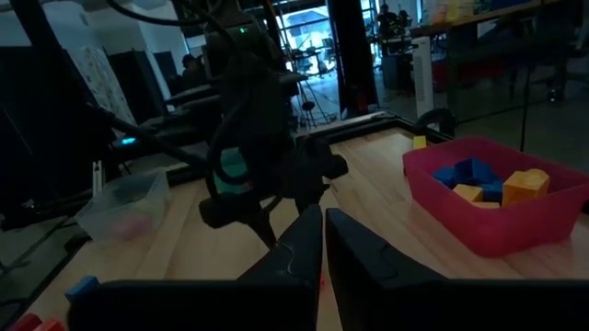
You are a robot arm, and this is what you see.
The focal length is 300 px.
With respect to the red bin located at column 503, row 230, does the blue block located at column 446, row 171 appear down or up in the frame?
=> up
Tell me which way the orange block located at column 526, row 184 should move sideways to be centred in the frame.
=> left
To get the blue block located at column 446, row 171 to the horizontal middle of the wrist-camera image, which way does it need to be moved sideways?
=> left
